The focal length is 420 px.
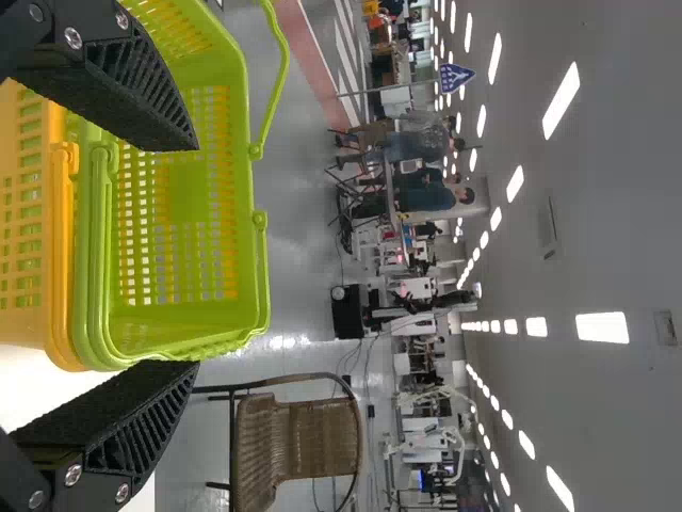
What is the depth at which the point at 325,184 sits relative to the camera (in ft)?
16.074

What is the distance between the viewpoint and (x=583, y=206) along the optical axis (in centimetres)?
419.2

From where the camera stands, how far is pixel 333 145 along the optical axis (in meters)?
5.548

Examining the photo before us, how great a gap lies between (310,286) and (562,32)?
3.644 meters

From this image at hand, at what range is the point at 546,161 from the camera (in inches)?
201.88

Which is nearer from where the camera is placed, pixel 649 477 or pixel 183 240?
pixel 183 240

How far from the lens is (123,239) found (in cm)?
51.2

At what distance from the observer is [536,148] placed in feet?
17.643

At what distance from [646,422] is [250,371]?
323.5 centimetres

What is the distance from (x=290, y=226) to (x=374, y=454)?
4.181m

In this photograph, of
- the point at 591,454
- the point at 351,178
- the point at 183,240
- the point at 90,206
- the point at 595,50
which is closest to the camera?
the point at 90,206

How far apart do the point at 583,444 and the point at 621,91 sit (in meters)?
3.884

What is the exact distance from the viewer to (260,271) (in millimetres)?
496

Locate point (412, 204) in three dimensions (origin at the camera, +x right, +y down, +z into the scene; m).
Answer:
(0.900, -0.662, 5.641)

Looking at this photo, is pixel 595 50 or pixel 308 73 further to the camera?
pixel 308 73

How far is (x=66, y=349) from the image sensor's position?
249mm

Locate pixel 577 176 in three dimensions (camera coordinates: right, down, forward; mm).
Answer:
(2366, -790, 4266)

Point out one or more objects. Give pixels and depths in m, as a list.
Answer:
- much duller grey ceiling (629,160): 3.243 m
